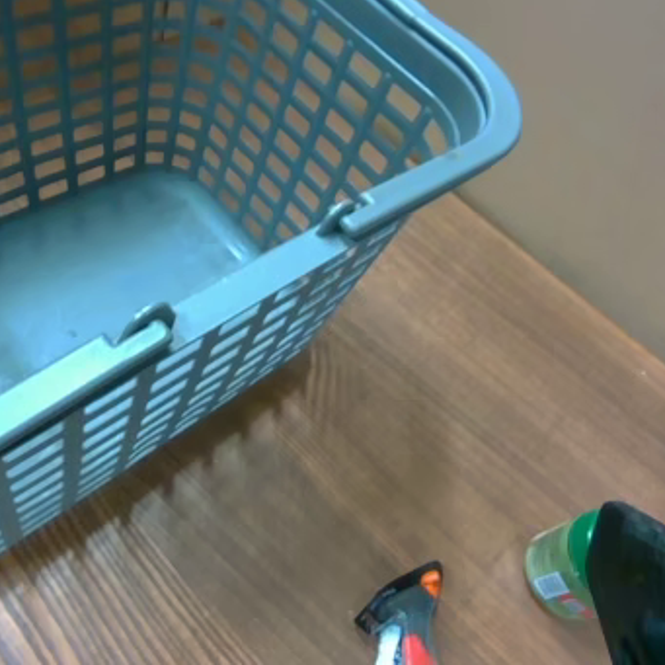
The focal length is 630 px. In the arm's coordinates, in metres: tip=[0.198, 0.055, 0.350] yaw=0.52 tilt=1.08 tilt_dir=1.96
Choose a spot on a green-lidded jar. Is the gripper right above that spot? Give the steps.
Green-lidded jar: pixel (556, 556)
Where the gripper would land: below the picture
Error right in the picture ≈ 0.289 m
Error up in the picture ≈ 0.090 m
Picture right, in the arm's axes = (cos(yaw), sin(yaw)) = (cos(0.52), sin(0.52)) = (0.868, 0.497)
Picture up, in the arm's axes = (-sin(yaw), cos(yaw)) = (-0.497, 0.868)
Move = error right × picture right + error up × picture up = 0.289 × (0.868, 0.497) + 0.090 × (-0.497, 0.868) = (0.206, 0.222) m
Goal = tip + move = (0.198, 0.055) + (0.206, 0.222) = (0.404, 0.277) m
Length of the move = √(0.206² + 0.222²) = 0.303 m
Lined up (within 0.02 m)? 0.303 ≥ 0.02, so no
